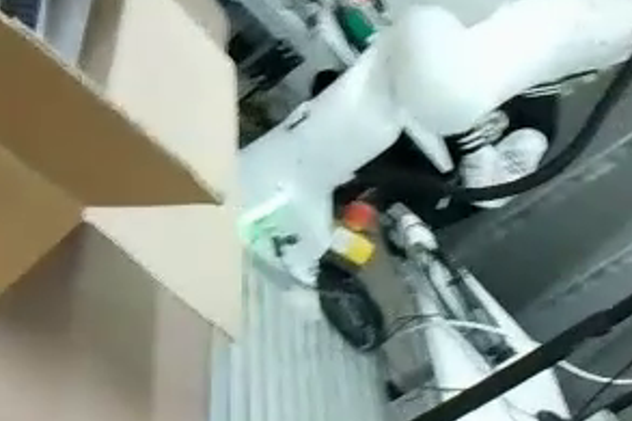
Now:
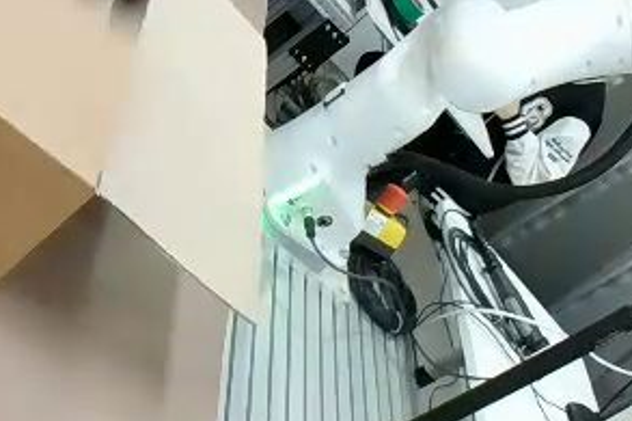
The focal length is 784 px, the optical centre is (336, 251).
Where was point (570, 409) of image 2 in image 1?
[541, 416]
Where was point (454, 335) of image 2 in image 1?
[422, 348]
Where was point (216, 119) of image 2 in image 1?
[192, 141]
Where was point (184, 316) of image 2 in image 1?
[165, 337]
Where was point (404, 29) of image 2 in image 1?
[358, 47]
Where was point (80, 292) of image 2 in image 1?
[64, 316]
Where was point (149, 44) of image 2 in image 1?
[124, 67]
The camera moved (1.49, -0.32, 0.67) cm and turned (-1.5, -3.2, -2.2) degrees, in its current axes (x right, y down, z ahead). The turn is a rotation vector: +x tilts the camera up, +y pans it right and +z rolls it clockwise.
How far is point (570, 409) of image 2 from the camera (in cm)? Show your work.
Match in image 1: (541, 416)
Lens distortion: too large to triangulate
Estimated depth ≈ 132.1 cm
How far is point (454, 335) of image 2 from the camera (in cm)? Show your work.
Match in image 1: (422, 348)
Lens distortion: small
Corrected for the turn = (422, 348) rotated by (1.5, 3.2, 2.2) degrees = (463, 332)
Disparity in x = 463 - 454 = 9 px, too small to triangulate
Estimated depth ≈ 117.5 cm
